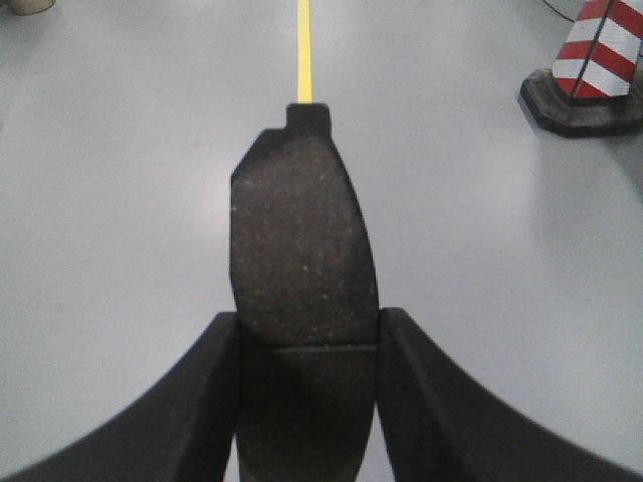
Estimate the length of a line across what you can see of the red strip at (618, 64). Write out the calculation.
Physical size: about 14.8 cm
Opposite edges: (595, 51), (633, 74)
Size in the image = sqrt((633 - 595)^2 + (74 - 51)^2) = 44 px
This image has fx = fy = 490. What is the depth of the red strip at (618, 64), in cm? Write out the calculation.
Depth = focal length * physical size / size in the image = 490 * 14.8 / 44 = 164.8 cm
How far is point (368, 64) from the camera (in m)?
2.055
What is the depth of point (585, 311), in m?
1.220
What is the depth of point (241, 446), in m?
0.123
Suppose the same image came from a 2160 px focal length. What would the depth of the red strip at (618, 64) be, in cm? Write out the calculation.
Depth = focal length * physical size / size in the image = 2160 * 14.8 / 44 = 726.5 cm
